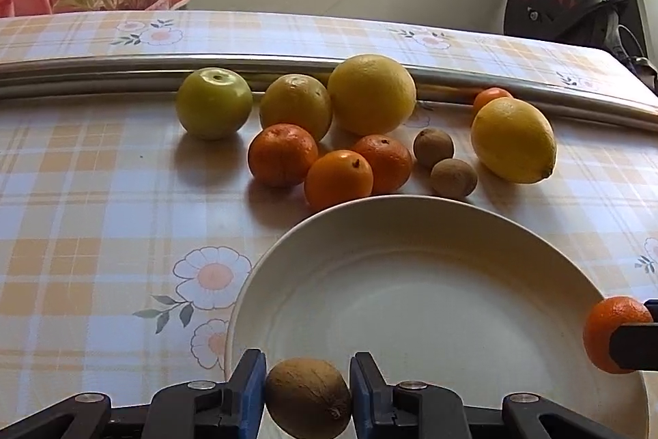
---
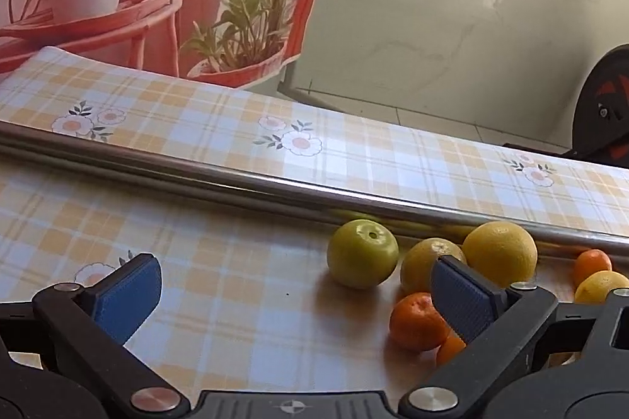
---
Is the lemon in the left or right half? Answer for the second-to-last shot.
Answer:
right
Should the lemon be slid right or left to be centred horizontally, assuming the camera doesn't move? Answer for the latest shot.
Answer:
left
